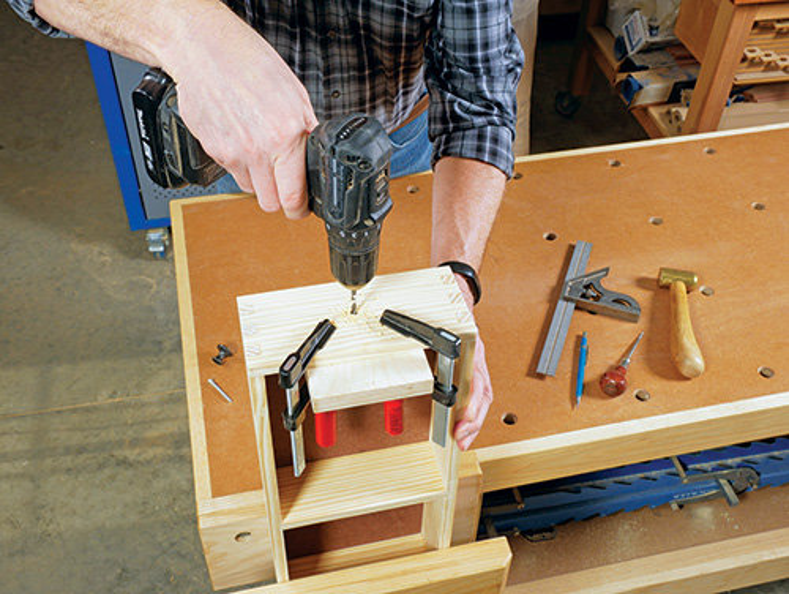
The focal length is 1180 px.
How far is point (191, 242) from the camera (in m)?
1.83
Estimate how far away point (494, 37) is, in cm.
161.9
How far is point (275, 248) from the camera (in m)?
1.82
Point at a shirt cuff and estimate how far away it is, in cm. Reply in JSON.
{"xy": [478, 147], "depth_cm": 168.9}
